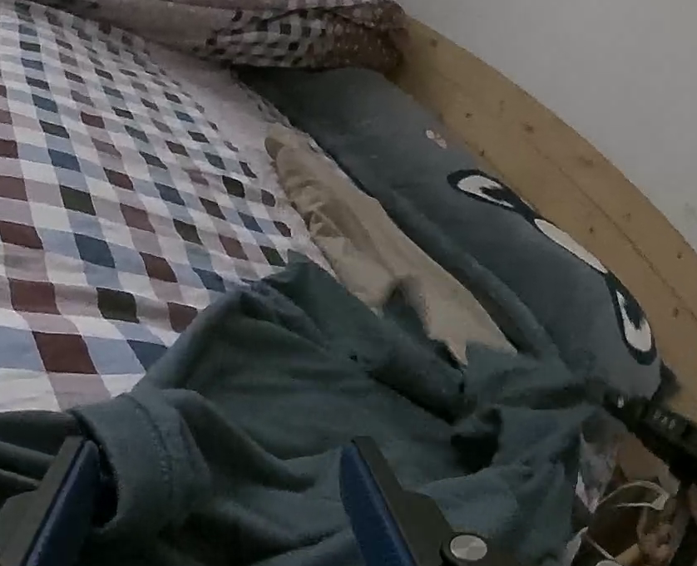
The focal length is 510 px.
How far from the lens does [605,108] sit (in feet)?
3.264

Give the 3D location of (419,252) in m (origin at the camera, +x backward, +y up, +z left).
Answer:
(-0.722, 0.043, -0.102)

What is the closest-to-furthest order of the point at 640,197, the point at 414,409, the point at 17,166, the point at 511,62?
the point at 17,166, the point at 414,409, the point at 640,197, the point at 511,62

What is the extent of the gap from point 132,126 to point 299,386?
1.072 ft

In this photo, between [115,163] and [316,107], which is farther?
[316,107]

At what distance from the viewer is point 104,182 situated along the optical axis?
0.338 m

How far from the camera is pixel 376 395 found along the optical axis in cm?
32.9

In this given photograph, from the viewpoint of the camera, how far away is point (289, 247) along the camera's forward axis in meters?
0.493

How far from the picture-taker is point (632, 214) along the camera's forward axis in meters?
0.937

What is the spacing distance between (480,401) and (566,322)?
1.220 ft

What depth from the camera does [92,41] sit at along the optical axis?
595mm

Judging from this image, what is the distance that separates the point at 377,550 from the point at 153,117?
1.740ft

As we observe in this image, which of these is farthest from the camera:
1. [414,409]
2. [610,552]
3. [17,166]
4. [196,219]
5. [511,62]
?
[511,62]

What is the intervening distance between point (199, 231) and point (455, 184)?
0.566 m

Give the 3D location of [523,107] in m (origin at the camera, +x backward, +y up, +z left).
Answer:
(-1.086, 0.397, -0.421)

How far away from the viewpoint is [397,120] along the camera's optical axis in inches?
39.42

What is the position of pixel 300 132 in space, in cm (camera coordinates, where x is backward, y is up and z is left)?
(-97.1, 29.4, 8.4)

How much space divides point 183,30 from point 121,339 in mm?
763

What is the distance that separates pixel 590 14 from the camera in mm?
1012

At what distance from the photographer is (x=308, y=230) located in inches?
21.71

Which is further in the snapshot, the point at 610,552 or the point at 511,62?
the point at 511,62

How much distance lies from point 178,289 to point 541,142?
97.6cm
